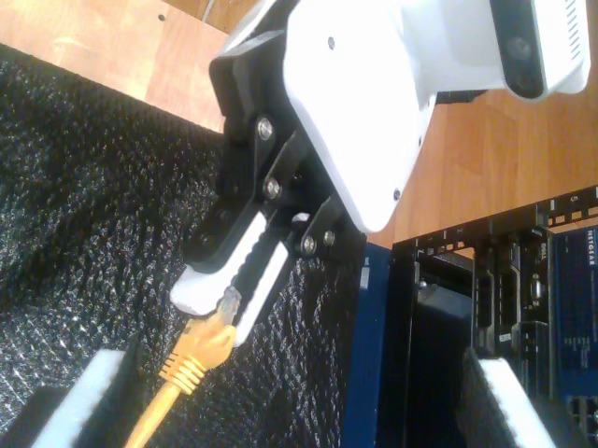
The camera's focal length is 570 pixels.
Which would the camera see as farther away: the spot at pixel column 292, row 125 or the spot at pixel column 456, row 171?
The spot at pixel column 456, row 171 is deeper.
